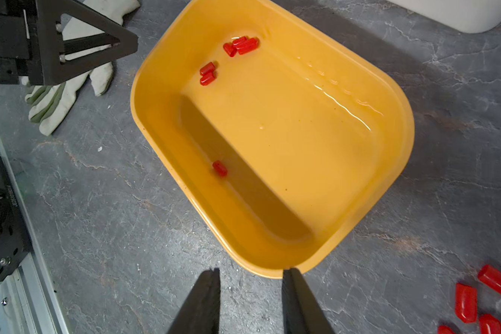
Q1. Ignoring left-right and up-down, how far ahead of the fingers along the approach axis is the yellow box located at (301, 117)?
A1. approx. 178 millimeters

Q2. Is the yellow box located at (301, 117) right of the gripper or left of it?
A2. right

